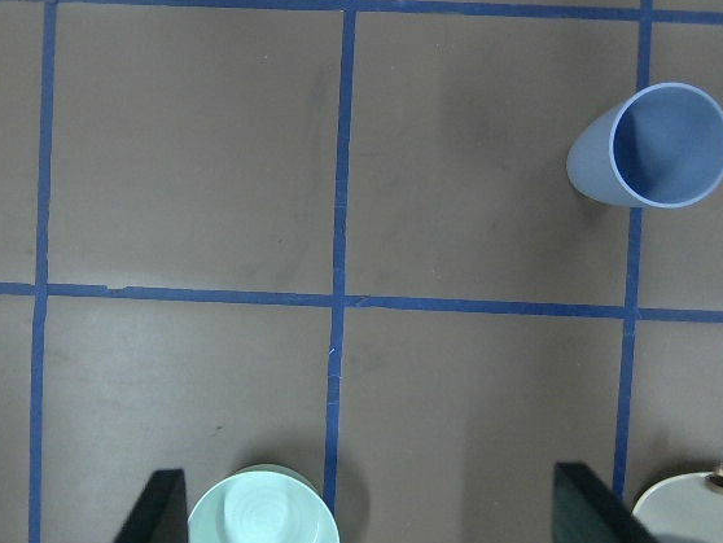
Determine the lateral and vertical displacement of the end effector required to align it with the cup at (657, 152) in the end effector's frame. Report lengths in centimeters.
23.8 centimeters right, 11.1 centimeters up
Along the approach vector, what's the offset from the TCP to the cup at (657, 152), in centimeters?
30.7 centimeters
